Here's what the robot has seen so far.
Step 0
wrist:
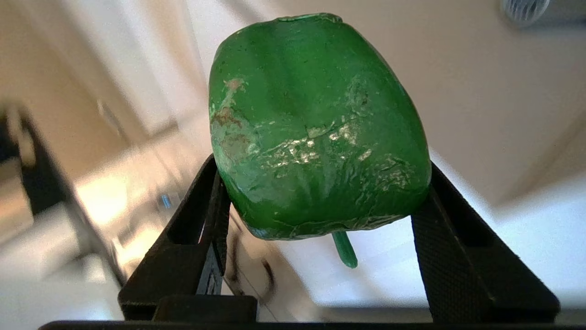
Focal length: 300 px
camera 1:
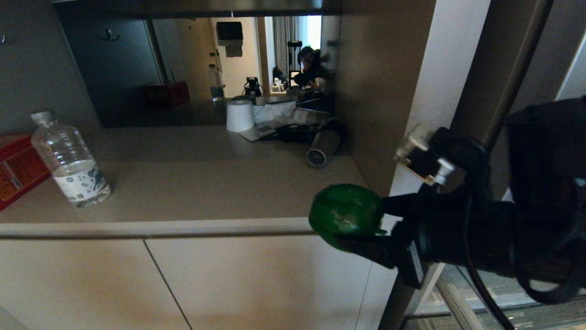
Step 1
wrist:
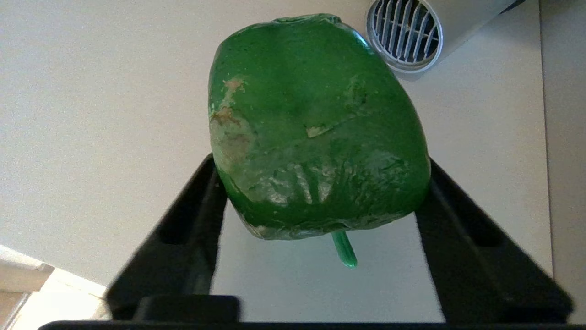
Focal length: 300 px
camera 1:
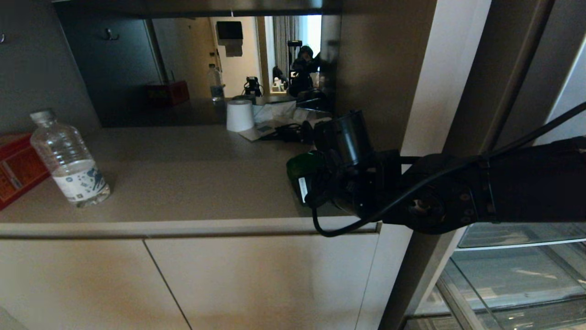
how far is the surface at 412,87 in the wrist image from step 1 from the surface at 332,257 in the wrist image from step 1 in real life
approx 13.7 centimeters
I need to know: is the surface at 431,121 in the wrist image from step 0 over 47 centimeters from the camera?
No
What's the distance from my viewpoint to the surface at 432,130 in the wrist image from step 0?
About 24.6 centimeters from the camera.
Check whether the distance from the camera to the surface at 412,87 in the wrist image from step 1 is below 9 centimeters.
No
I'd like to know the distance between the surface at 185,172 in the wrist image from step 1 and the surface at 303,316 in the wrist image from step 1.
About 10.7 centimeters.
